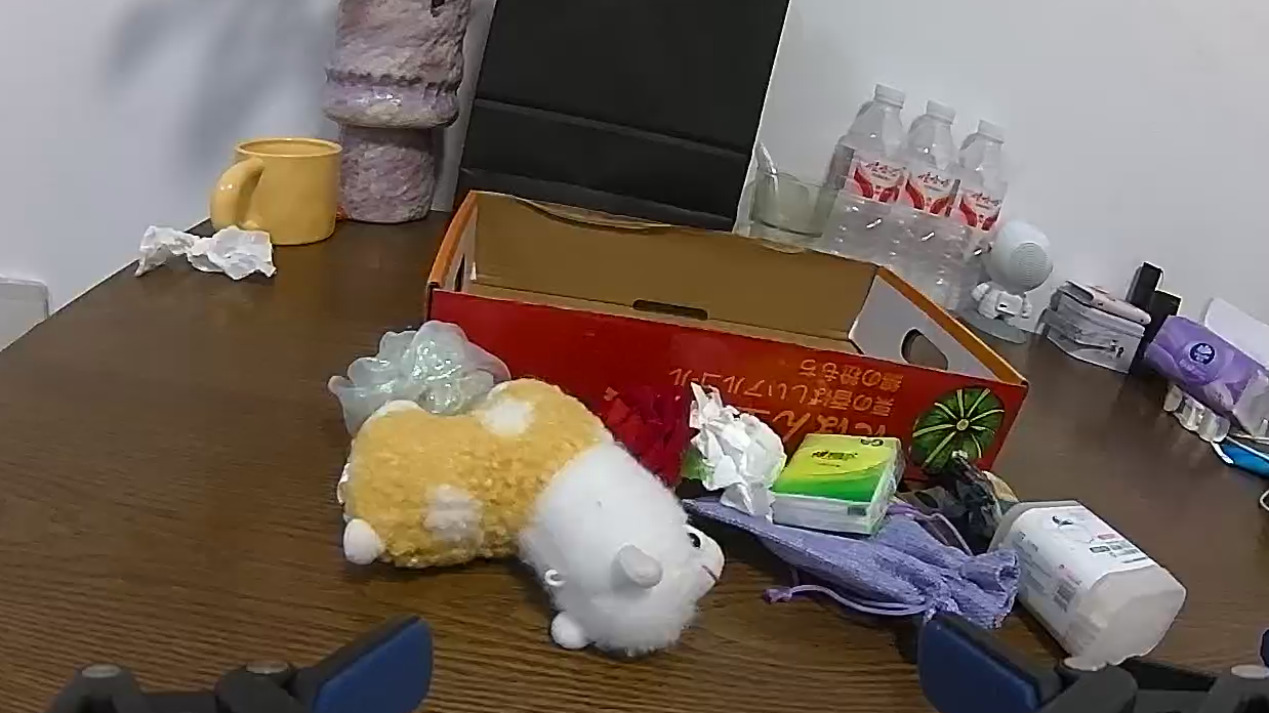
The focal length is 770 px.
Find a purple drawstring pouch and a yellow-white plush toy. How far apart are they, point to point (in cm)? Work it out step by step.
Purple drawstring pouch: pixel (897, 564), depth ≈ 29.2 cm
Yellow-white plush toy: pixel (528, 514), depth ≈ 26.0 cm
Gap across the image ≈ 14.1 cm
Depth gap = 29.2 − 26.0 = 3.2 cm
Straight-line distance = √(gap across the image² + depth gap²) = √(14.1² + 3.2²) = 14.5 cm
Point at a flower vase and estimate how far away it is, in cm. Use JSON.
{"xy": [395, 92], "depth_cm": 59.3}
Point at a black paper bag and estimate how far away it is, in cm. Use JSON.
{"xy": [630, 63], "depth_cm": 61.5}
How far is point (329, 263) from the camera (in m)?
0.537
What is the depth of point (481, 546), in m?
0.264
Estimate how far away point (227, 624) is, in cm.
22.1
